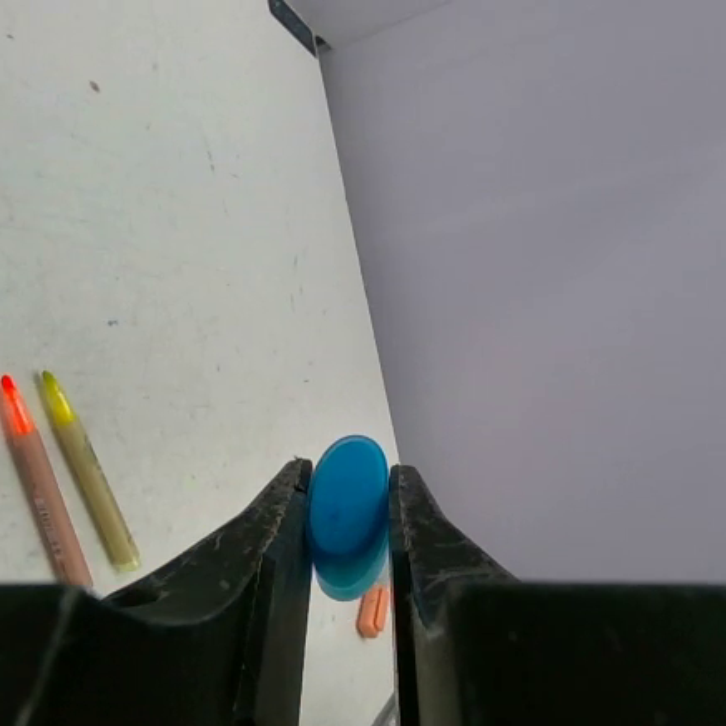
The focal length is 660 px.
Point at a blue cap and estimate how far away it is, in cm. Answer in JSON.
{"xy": [349, 495], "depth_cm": 12.6}
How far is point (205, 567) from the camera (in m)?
0.087
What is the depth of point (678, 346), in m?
0.692
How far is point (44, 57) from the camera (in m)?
0.339
